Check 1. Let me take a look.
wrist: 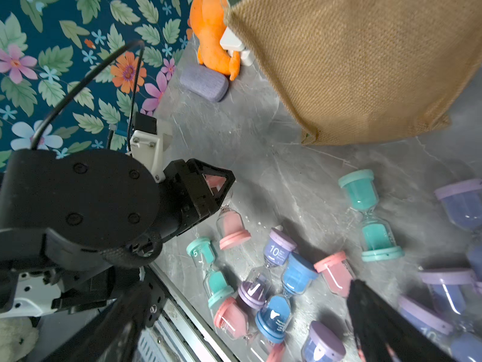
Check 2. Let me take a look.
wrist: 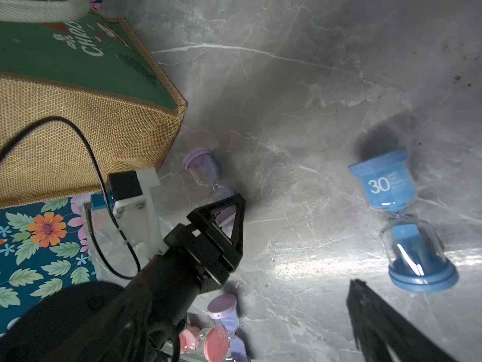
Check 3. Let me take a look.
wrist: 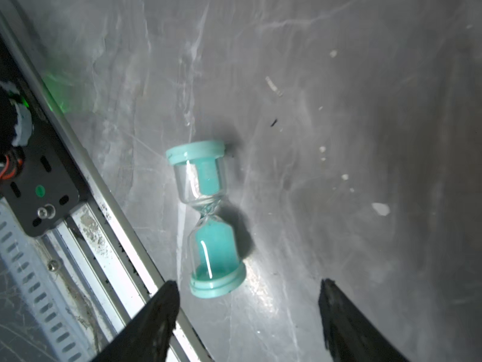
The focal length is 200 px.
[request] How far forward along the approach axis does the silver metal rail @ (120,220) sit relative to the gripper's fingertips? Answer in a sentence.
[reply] The forward offset of the silver metal rail @ (120,220) from the gripper's fingertips along the tool axis is 3.5 inches.
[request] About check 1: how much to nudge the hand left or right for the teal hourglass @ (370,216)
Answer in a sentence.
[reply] To be in line with the teal hourglass @ (370,216), the fingertips should slide 6.4 inches right.
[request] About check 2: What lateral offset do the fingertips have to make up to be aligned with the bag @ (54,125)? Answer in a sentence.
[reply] The side-to-side move that centers the gripper on the bag @ (54,125) is 8.4 inches left.
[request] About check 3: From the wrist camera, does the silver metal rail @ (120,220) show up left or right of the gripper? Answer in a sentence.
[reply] To reach the silver metal rail @ (120,220), the hand has to go left.
